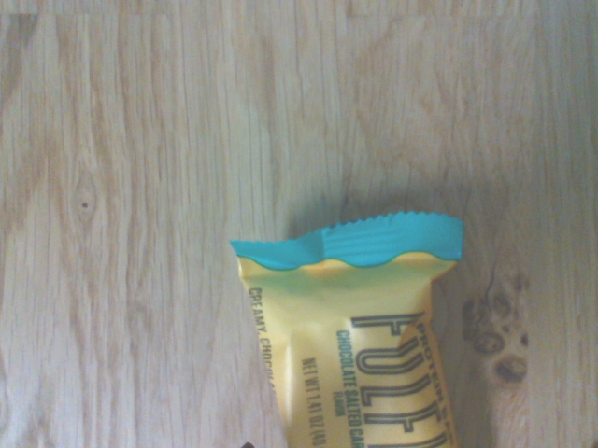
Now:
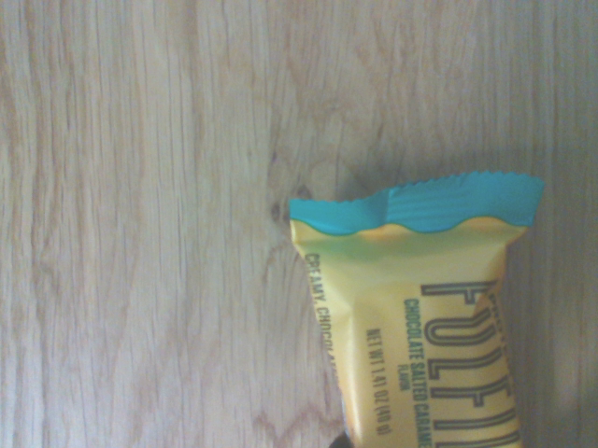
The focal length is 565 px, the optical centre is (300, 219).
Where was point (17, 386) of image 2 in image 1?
[112, 418]
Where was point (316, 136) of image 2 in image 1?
[385, 181]
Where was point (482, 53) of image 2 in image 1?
[541, 100]
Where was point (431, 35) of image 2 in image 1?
[491, 85]
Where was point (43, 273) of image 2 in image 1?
[137, 311]
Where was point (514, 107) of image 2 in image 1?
[574, 149]
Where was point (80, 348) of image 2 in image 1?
[170, 381]
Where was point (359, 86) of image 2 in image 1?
[424, 133]
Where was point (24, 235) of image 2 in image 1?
[120, 277]
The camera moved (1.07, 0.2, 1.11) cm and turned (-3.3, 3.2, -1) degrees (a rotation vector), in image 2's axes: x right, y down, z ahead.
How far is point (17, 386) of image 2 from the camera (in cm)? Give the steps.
In image 1: (112, 418)
Lens distortion: small
With the camera's turn undone = (112, 418) rotated by (3.3, -3.2, 1) degrees = (77, 382)
Shift in x = 77 − 17 = 60 px
Pixels from centre = 77 − 300 = -223 px
Depth = (focal length × move right − pixels from centre × move ahead) ÷ shift = (565 × 1.07 − (-223) × 1.11) ÷ 60 = (604.55 − (-247.53)) ÷ 60 = 852.08 ÷ 60 = 14.2 cm
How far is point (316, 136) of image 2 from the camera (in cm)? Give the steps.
In image 1: (385, 181)
Lens distortion: small
With the camera's turn undone = (385, 181) rotated by (3.3, -3.2, 1) degrees = (354, 150)
Shift in x = 354 − 316 = 38 px
Pixels from centre = 354 − 300 = 54 px
Depth = (focal length × move right − pixels from centre × move ahead) ÷ shift = (565 × 1.07 − 54 × 1.11) ÷ 38 = (604.55 − 59.94) ÷ 38 = 544.61 ÷ 38 = 14.3 cm
